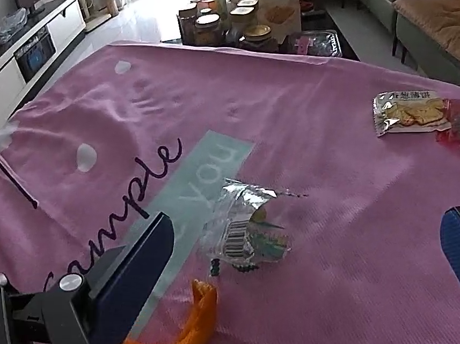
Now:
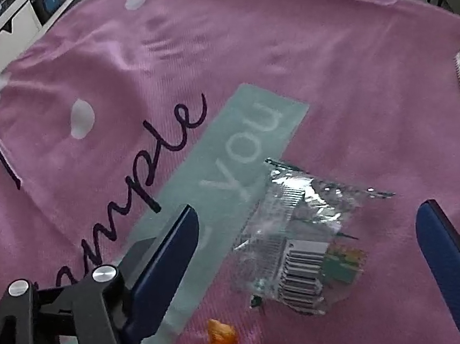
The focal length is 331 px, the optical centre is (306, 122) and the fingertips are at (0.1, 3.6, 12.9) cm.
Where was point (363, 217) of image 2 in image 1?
[289, 215]
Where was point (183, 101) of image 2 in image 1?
[164, 144]
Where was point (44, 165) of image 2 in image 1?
[57, 191]
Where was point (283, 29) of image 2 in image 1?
[239, 89]
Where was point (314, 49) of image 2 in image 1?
[262, 102]
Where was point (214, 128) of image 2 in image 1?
[188, 161]
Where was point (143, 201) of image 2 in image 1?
[136, 211]
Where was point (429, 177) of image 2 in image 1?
[343, 187]
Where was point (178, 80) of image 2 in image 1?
[160, 128]
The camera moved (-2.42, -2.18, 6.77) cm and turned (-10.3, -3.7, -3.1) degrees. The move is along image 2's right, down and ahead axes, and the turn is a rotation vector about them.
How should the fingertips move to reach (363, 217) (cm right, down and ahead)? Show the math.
Same point in image 1: (289, 215)
Lens distortion: small
Corrected for the turn = (289, 215) rotated by (10.3, 3.7, 3.1) degrees = (307, 153)
Disparity in y = 153 - 217 = -64 px
Pixels from centre = 153 - 122 = 31 px
Depth = (focal length * move down - pixels from centre * move ahead) / disparity = (331 * (-2.18) - 31 * 6.77) / (-64) = (-721.58 - 209.87) / (-64) = -931.45 / (-64) = 14.6 cm
Right of the camera ≈ 2.6 cm
Down from the camera ≈ 4.4 cm
From the fingertips = (right, down, depth) - fingertips = (2.6, 4.4, 14.6) - (0.1, 3.6, 12.9) = (2.5, 0.8, 1.7) cm
Between the fingers? maybe
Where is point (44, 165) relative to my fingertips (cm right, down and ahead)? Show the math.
Same point in image 1: (57, 191)
Lens distortion: too large to triangulate
Estimated depth ≈ 16.4 cm
Right of the camera ≈ -17.1 cm
Down from the camera ≈ 2.8 cm
From the fingertips = (right, down, depth) - fingertips = (-17.1, 2.8, 16.4) - (0.1, 3.6, 12.9) = (-17.2, -0.8, 3.5) cm
Between the fingers? no
